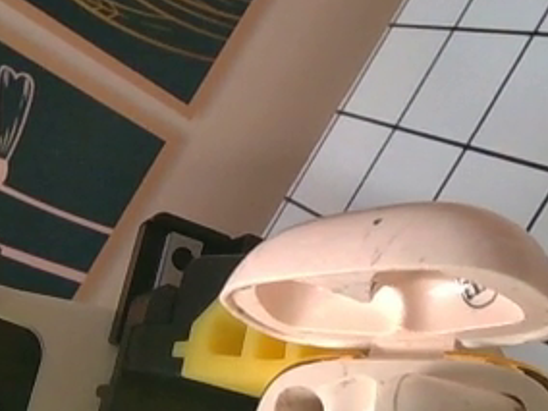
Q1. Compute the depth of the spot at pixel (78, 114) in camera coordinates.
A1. 74.0 centimetres

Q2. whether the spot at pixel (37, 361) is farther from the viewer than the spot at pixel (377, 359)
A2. Yes

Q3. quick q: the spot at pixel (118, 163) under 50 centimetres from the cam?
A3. No

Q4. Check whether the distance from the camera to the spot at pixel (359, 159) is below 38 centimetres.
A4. No

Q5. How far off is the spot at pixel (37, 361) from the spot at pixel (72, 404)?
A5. 1.7 centimetres

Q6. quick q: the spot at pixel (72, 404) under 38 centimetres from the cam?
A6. Yes

